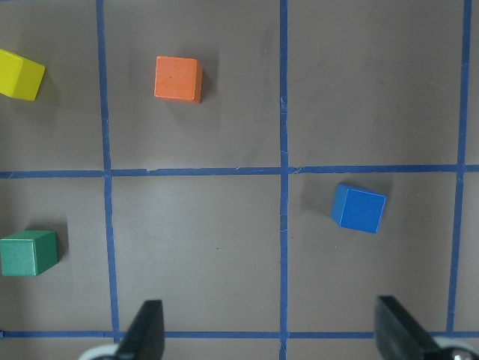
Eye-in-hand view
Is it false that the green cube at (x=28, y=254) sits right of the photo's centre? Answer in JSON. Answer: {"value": "yes"}
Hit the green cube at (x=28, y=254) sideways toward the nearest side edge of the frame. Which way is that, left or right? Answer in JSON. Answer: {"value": "left"}
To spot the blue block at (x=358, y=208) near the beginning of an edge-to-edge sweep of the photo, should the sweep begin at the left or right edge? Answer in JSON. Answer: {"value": "right"}
